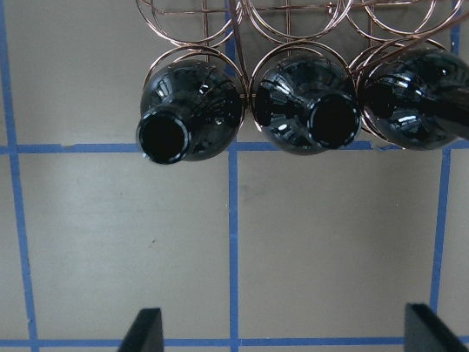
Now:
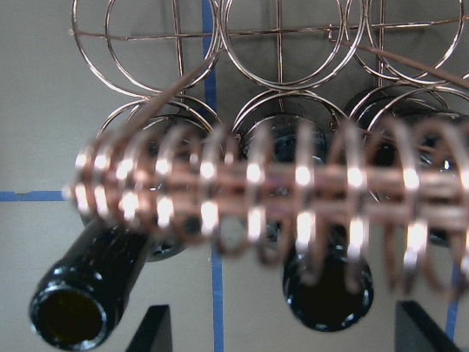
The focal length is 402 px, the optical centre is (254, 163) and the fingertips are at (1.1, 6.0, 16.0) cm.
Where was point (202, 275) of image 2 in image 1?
[220, 220]
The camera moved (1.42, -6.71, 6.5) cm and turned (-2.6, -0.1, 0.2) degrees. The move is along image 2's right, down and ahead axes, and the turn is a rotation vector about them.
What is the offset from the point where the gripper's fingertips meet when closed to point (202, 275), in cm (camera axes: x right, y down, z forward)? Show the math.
In image 1: (220, 220)
Lens distortion: small
With the camera's turn undone = (220, 220) rotated by (2.6, 0.1, -0.2) degrees = (221, 202)
Parallax in y = 202 − 275 = -73 px
Pixels from centre = 202 − 163 = 39 px
Depth = (focal length × move down − pixels from centre × move ahead) ÷ parallax = (402 × (-6.71) − 39 × 6.5) ÷ (-73) = (-2697.42 − 253.5) ÷ (-73) = -2950.92 ÷ (-73) = 40.4 cm
Right of the camera = (x − centre x) × depth ÷ focal length = (202 − 254) × 40.4 ÷ 402 = -5.2 cm
Down from the camera = (y − centre y) × depth ÷ focal length = (275 − 163) × 40.4 ÷ 402 = 11.3 cm
From the fingertips = (right, down, depth) − fingertips = (-5.2, 11.3, 40.4) − (1.1, 6.0, 16.0) = (-6.3, 5.3, 24.4) cm
Between the fingers? no
